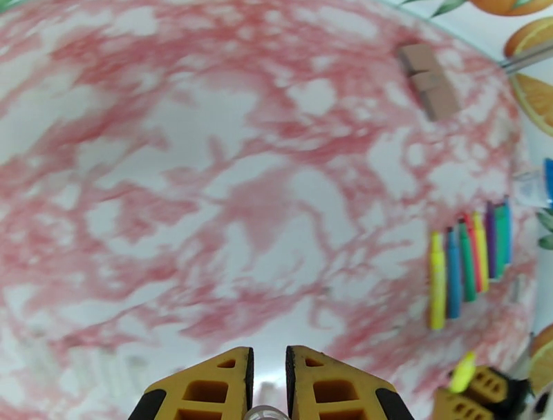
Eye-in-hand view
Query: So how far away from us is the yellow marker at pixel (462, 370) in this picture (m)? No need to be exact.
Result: It's roughly 0.16 m from the lens.
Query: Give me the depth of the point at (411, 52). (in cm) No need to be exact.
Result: About 30 cm.
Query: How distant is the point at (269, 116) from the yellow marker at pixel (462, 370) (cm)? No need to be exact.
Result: Roughly 26 cm in a straight line.
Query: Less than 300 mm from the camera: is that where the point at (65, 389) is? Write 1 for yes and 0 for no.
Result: 1
